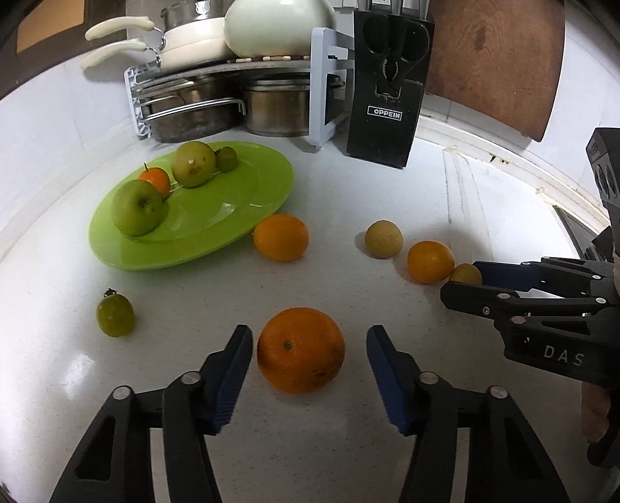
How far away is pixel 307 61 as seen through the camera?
0.230 m

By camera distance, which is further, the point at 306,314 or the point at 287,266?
the point at 287,266

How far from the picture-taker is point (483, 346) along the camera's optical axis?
133 millimetres

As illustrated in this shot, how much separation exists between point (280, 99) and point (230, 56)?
12.6 centimetres

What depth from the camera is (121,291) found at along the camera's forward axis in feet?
0.511

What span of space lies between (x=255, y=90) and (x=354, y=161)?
185 millimetres

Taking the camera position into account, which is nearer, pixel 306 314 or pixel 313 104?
pixel 306 314

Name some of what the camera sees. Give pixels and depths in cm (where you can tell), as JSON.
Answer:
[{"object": "white kettle", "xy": [277, 21]}, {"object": "green apple", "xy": [137, 207], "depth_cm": 17.0}, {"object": "black knife block", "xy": [387, 91], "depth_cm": 24.6}, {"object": "yellow-green fruit", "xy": [193, 163], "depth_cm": 22.1}, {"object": "large orange", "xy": [301, 350], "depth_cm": 10.0}, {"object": "pale yellow fruit", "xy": [383, 238], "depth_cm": 17.5}]

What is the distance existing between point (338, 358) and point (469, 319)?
0.111m

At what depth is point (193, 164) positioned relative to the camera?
22.1cm

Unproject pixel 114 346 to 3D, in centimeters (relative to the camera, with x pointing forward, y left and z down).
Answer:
(12.3, 13.3, 6.2)

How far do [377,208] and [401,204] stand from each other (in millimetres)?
29

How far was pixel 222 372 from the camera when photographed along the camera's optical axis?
7.6cm

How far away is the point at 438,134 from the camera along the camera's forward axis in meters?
0.391

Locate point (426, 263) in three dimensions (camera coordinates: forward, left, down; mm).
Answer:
(157, -79, 8)

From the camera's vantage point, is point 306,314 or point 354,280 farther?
point 354,280

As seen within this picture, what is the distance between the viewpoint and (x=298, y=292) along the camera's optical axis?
16.4 centimetres

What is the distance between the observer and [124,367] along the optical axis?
0.377ft
